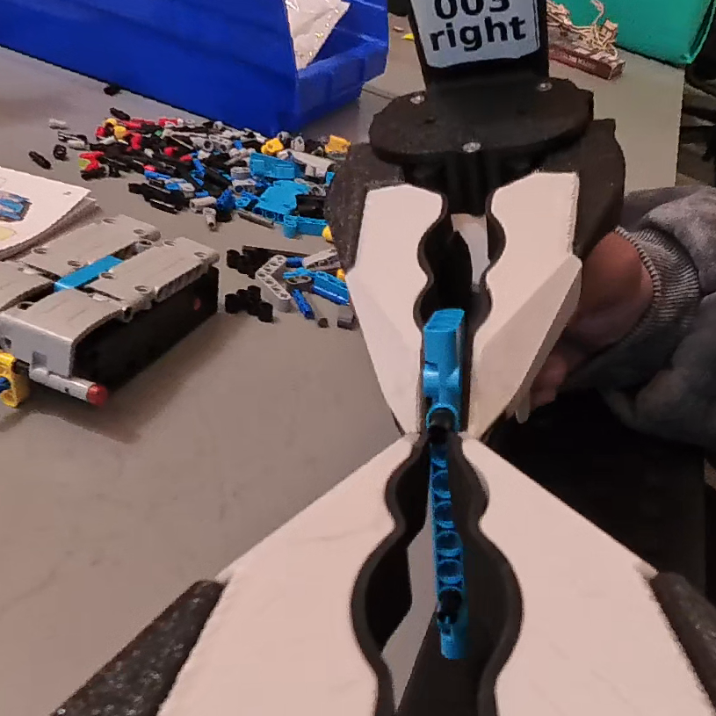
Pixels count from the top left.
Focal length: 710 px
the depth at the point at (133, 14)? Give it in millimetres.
~618 mm
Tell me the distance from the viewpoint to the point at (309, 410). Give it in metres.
~0.339 m
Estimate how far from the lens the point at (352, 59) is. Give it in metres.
~0.673 m
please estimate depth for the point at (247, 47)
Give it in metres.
~0.590 m
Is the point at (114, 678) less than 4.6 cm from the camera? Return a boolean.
False
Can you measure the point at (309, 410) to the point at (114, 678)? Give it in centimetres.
~26.2 cm
